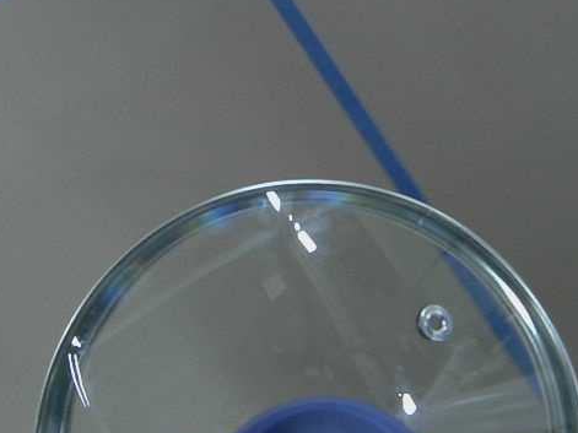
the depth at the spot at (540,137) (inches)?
12 inches
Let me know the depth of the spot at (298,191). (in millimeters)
226 millimeters
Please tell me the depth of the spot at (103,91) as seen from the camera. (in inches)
13 inches
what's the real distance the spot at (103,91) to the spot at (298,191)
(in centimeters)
16 centimeters
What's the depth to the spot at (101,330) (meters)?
0.23 meters
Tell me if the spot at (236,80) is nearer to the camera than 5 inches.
No
